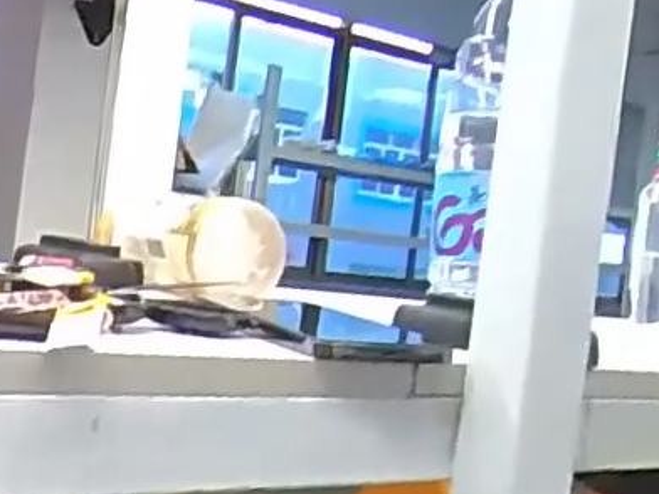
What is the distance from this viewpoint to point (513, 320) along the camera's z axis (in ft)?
1.515

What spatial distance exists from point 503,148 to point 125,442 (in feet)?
0.715

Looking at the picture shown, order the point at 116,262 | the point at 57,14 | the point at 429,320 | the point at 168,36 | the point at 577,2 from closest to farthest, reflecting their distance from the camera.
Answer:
the point at 577,2 < the point at 429,320 < the point at 116,262 < the point at 168,36 < the point at 57,14

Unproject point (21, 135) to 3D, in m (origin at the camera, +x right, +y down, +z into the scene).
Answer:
(-0.795, -0.288, 2.651)

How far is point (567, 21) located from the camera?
0.451m

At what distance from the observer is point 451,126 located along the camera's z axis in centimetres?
62.2

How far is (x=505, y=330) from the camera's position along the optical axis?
0.465 m

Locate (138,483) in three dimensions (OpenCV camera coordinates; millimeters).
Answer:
(-73, 90, 394)

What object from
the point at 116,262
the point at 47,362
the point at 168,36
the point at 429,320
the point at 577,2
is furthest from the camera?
the point at 168,36

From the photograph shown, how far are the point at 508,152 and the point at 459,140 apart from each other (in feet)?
0.441

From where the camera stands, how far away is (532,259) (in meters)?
0.457

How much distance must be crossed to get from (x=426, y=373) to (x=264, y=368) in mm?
86

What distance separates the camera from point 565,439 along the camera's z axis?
1.527 feet

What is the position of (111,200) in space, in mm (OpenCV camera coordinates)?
(-174, -37, 821)

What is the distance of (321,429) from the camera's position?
1.451ft

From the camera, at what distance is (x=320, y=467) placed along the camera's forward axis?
1.465ft

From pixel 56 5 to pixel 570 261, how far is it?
229.4 centimetres

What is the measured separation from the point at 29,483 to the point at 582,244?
252 millimetres

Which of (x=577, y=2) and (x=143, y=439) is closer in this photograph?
(x=143, y=439)

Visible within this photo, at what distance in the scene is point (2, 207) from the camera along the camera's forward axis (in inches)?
105.10

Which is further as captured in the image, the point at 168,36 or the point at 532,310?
the point at 168,36

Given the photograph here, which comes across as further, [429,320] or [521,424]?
[429,320]
